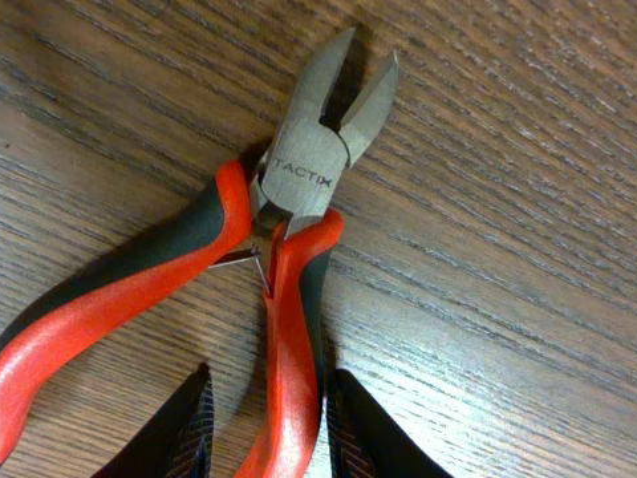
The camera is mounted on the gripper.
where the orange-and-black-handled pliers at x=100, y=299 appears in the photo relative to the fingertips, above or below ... above
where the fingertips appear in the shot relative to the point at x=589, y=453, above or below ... above
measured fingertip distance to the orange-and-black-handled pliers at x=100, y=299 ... 4.1 cm
